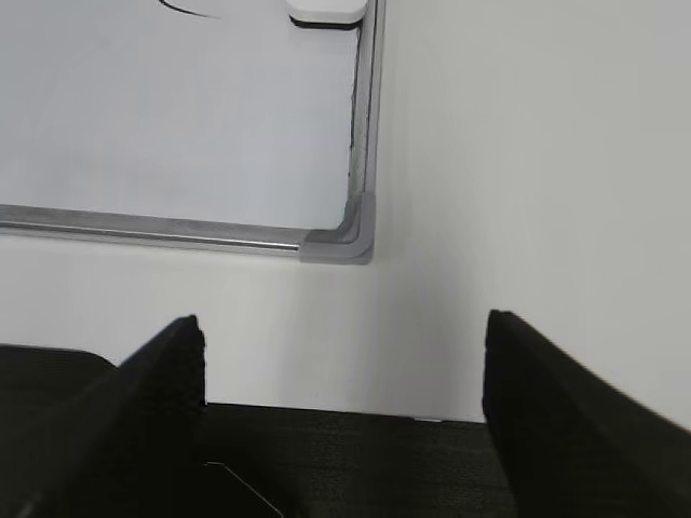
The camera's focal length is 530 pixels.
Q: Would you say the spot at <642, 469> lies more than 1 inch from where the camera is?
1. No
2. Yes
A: 2.
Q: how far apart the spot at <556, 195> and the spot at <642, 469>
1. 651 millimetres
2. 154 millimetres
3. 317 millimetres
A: 3.
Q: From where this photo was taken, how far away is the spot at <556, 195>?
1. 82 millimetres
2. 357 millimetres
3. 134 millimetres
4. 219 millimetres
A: 2.
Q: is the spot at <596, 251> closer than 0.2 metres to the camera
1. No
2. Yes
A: 1.
